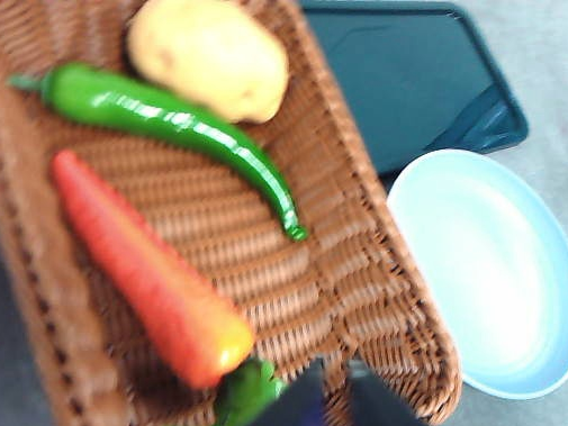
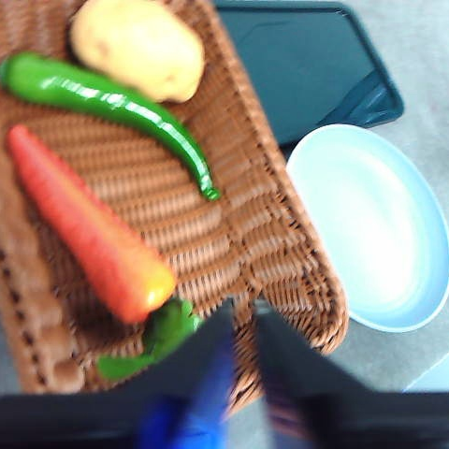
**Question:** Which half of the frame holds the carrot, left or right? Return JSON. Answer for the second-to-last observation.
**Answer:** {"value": "left"}

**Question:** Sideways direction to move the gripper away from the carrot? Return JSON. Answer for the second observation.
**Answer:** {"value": "right"}

